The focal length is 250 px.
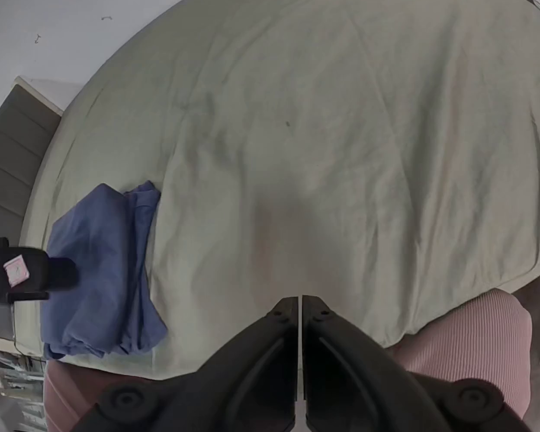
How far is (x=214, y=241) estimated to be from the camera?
19.9 centimetres

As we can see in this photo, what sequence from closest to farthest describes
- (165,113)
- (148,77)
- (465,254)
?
(465,254) → (165,113) → (148,77)

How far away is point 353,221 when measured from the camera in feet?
0.514

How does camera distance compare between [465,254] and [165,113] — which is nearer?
[465,254]

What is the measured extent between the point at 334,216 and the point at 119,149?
0.351m

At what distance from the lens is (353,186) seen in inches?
6.45

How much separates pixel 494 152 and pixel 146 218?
31.6 centimetres

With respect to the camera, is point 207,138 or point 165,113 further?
point 165,113

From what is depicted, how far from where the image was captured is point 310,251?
16.3 cm

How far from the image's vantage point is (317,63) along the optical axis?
0.723 ft

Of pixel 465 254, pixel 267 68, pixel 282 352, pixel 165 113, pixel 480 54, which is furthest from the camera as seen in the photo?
pixel 165 113

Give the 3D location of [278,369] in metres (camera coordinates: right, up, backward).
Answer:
(0.002, -0.054, -0.076)

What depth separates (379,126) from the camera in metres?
0.169

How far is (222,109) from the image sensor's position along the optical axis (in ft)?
0.832

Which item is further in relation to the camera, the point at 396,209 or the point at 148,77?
the point at 148,77

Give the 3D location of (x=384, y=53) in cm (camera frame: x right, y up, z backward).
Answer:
(11.1, 16.2, -19.0)

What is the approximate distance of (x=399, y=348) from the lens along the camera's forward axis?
123 millimetres

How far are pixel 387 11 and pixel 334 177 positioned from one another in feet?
0.819

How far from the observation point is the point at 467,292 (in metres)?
0.112

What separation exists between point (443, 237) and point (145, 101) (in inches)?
17.71

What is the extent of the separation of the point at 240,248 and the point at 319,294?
0.069 m

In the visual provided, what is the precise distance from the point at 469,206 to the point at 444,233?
0.026m

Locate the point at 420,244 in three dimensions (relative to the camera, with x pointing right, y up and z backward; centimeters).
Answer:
(9.2, -1.9, -13.2)
